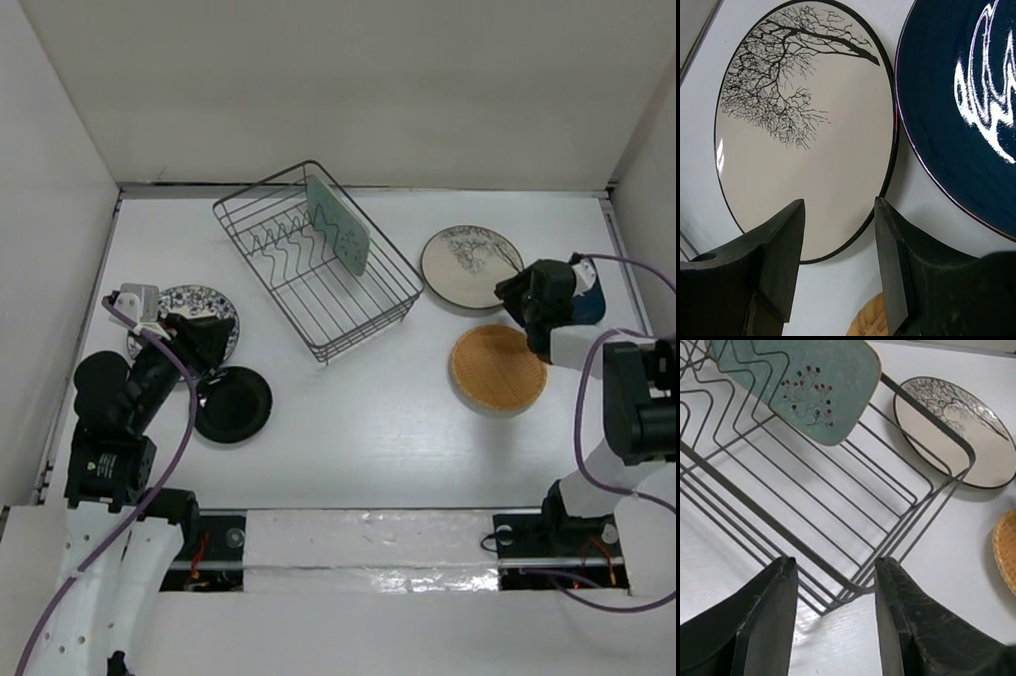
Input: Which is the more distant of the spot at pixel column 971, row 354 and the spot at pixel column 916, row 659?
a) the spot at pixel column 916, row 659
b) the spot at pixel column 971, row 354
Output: b
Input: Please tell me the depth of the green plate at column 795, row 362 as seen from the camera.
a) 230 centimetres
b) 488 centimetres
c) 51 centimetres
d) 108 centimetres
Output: c
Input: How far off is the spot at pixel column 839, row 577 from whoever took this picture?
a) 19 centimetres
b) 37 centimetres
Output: b
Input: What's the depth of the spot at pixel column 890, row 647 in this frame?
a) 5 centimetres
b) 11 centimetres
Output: b
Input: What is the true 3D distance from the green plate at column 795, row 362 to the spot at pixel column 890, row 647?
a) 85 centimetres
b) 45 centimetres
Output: b
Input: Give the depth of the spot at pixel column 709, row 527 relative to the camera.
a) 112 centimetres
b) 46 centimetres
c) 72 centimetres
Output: b
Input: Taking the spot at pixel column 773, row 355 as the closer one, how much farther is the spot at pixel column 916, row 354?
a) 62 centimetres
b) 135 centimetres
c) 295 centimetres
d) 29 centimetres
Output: d
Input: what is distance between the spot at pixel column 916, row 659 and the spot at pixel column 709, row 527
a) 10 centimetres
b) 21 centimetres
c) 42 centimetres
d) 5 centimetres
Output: c
